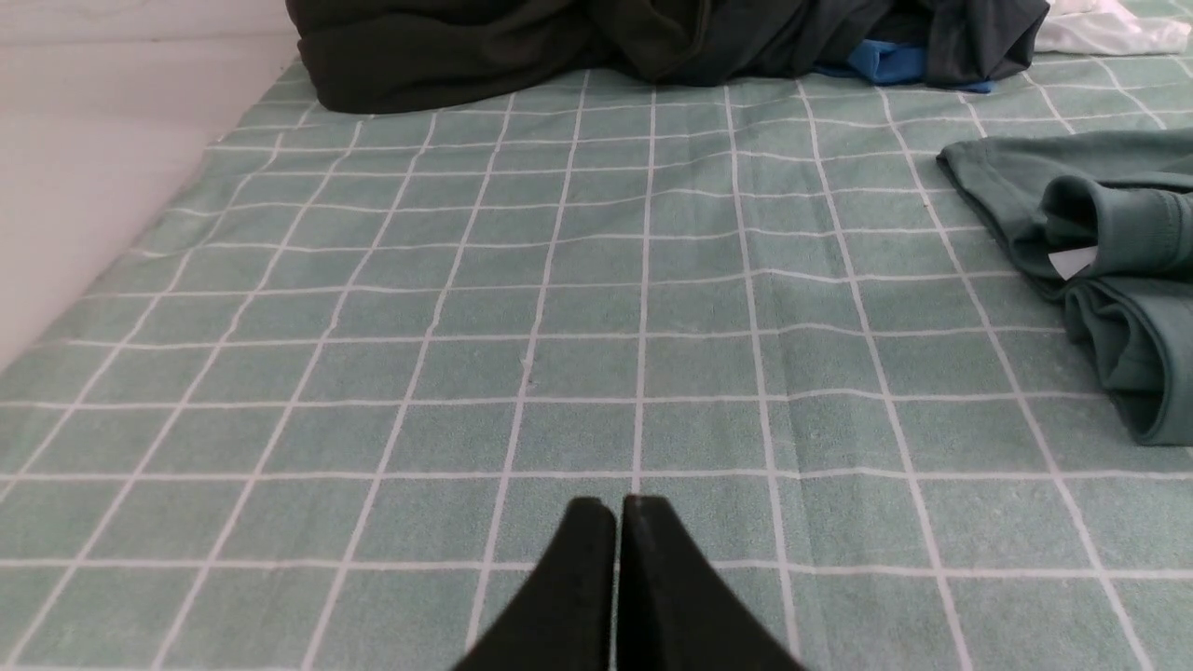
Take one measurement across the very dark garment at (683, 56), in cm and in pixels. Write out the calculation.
Actual size: about 47.4 cm
Edge pixels: (301, 56), (1032, 56)
Size in pixels = 1032 - 301 = 731 px
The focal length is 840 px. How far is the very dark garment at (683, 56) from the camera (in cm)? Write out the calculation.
Distance from the camera = focal length * actual size / size in pixels = 840 * 47.4 / 731 = 54.5 cm
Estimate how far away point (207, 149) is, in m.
0.54
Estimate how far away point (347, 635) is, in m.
0.26
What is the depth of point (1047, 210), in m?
0.34
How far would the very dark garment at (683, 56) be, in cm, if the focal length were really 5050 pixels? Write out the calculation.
Distance from the camera = focal length * actual size / size in pixels = 5050 * 47.4 / 731 = 327.5 cm
